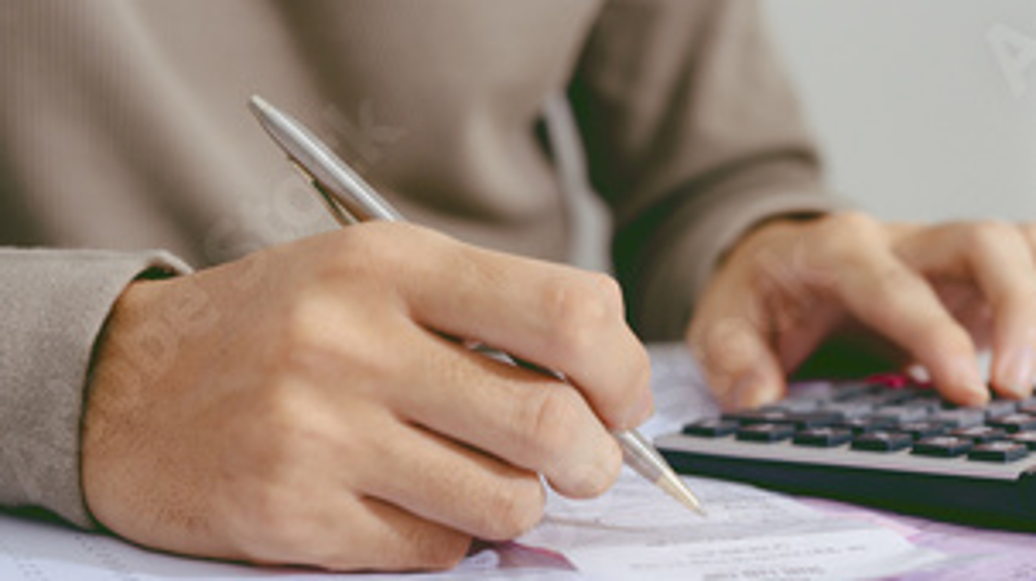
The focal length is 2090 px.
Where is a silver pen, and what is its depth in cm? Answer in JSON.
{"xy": [377, 210], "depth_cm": 47.8}
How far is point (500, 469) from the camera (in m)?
0.44
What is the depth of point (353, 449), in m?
0.43
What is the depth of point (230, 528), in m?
0.43
